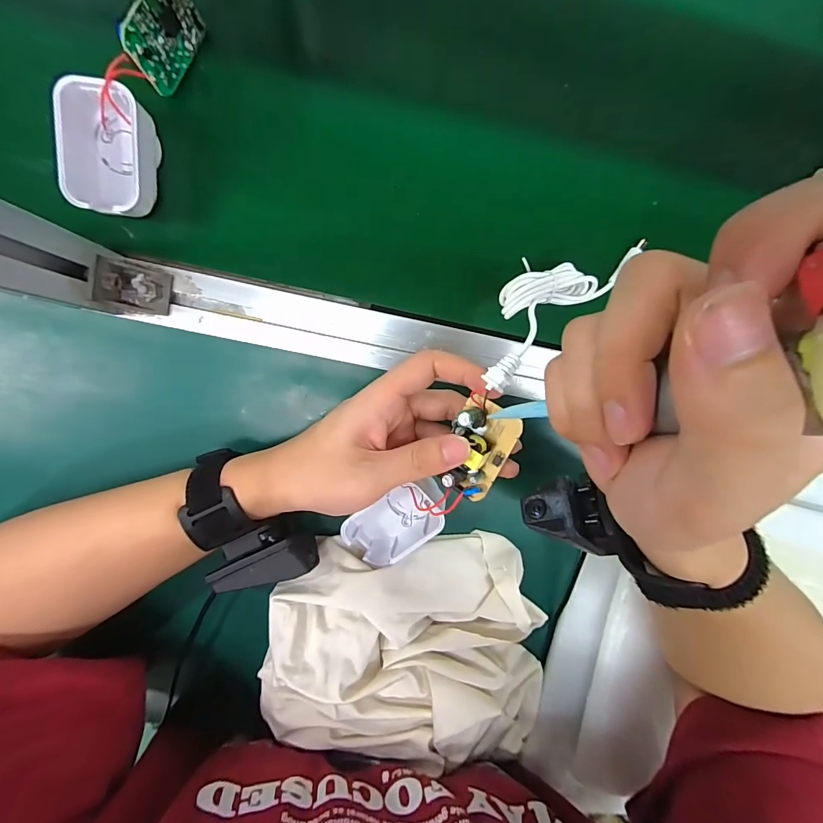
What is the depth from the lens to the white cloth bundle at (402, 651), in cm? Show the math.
Edge pixels: (258, 673), (542, 673)
Actual size across the view ~ 20.0 cm
Apparent size = 542 - 258 = 284 px
Focal length ~ 400 px
Distance from the camera = focal length * actual size / apparent size = 400 * 20.0 / 284 = 28.2 cm
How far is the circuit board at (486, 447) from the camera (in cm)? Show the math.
Edge pixels: (498, 406), (445, 488)
Actual size across the view ~ 5.8 cm
Apparent size = sqrt((498 - 445)**2 + (488 - 406)**2) = 98 px
Distance from the camera = focal length * actual size / apparent size = 400 * 5.8 / 98 = 23.7 cm
